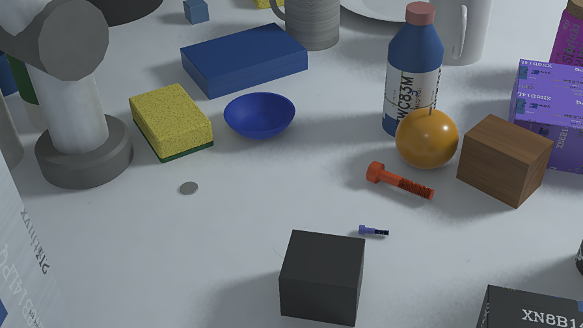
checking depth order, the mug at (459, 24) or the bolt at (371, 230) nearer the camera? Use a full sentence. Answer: Measured from the camera, the closer of the mug at (459, 24) and the bolt at (371, 230) is the bolt.
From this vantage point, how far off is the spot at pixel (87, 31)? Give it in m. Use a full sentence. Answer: Along the camera's viewing axis, the spot at pixel (87, 31) is 0.577 m out.
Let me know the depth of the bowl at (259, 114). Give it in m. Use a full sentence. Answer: Relative to the camera, the bowl at (259, 114) sits at a depth of 0.751 m.
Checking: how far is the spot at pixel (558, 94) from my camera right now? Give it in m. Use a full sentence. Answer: Measured from the camera, the spot at pixel (558, 94) is 0.672 m away.
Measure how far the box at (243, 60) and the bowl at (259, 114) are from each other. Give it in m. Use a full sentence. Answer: Between the box at (243, 60) and the bowl at (259, 114), the distance is 0.095 m.
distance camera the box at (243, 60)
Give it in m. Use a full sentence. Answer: The distance between the lens and the box at (243, 60) is 0.802 m.
